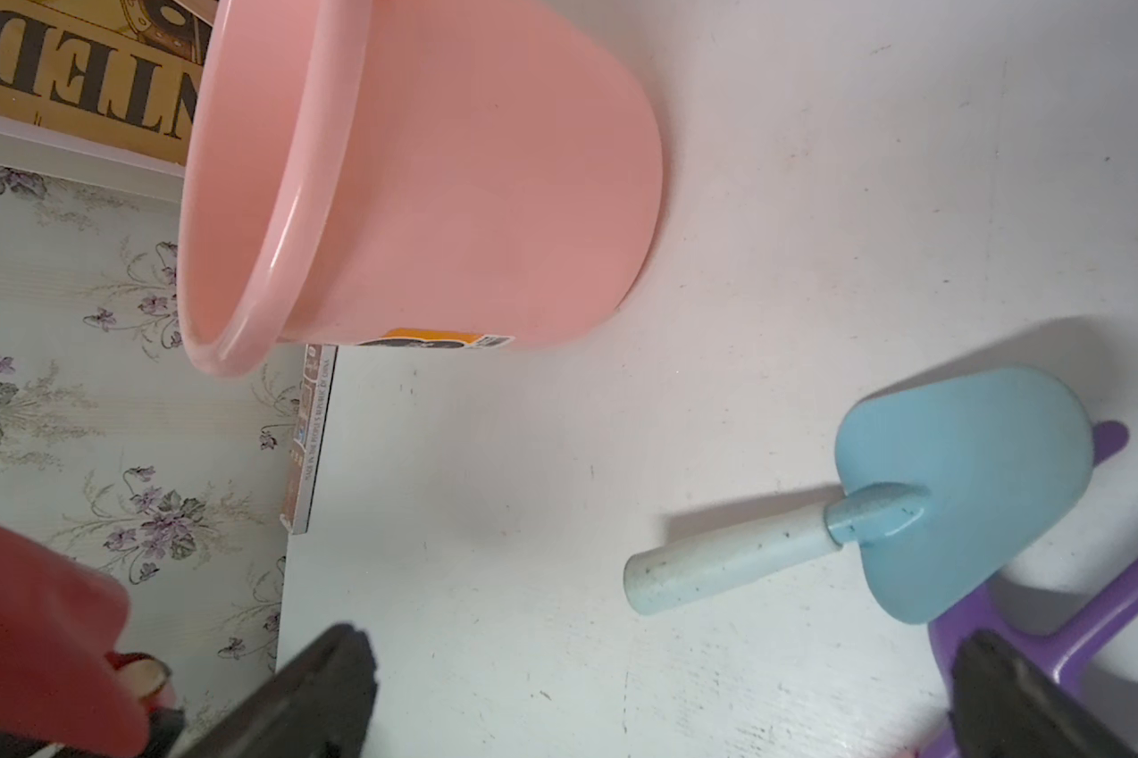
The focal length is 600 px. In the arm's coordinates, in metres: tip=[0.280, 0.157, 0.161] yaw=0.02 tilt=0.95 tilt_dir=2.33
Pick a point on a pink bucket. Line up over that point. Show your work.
Pink bucket: at (424, 173)
Going straight down, the gripper lands at: (952, 546)
Error right in the picture ≈ -0.131 m
Error up in the picture ≈ 0.120 m
Picture right, in the arm's axes = (cos(yaw), sin(yaw)) = (cos(0.02), sin(0.02)) = (1.000, 0.020)
Picture up, in the arm's axes = (-sin(yaw), cos(yaw)) = (-0.020, 1.000)
Move = error right * picture right + error up * picture up = -0.131 * (1.000, 0.020) + 0.120 * (-0.020, 1.000) = (-0.133, 0.117) m
New position = tip + move = (0.280, 0.157) + (-0.133, 0.117) = (0.147, 0.274) m
Length of the move = sqrt((-0.133)^2 + 0.117^2) = 0.177 m
Already lined up (within 0.02 m)? 0.177 >= 0.02, so no
